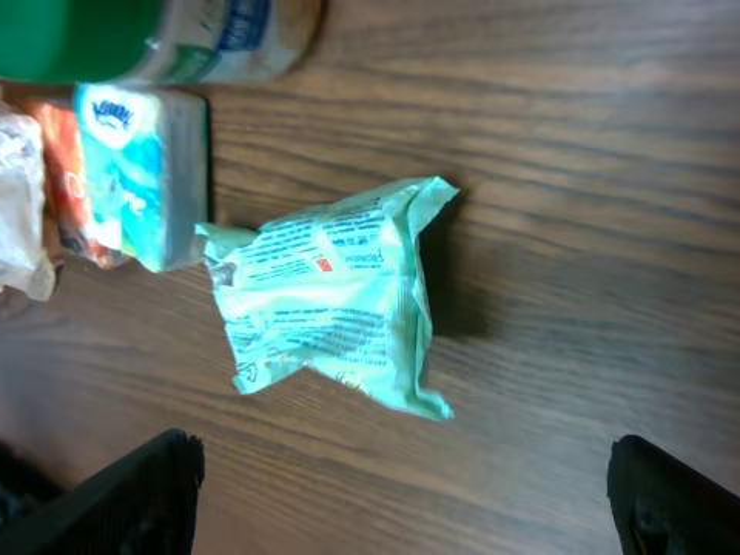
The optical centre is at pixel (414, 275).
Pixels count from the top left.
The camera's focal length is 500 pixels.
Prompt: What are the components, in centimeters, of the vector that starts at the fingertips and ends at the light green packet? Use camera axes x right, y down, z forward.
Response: (-3.4, -3.4, 7.6)

